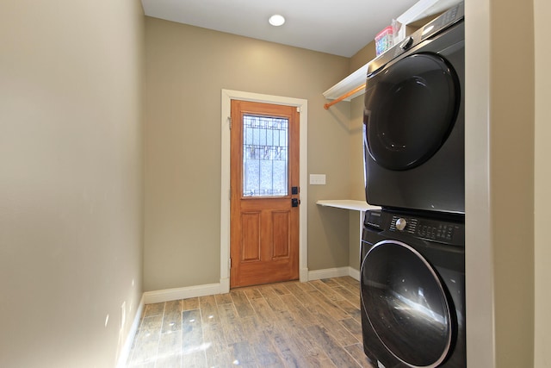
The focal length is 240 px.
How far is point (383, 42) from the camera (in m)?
1.851
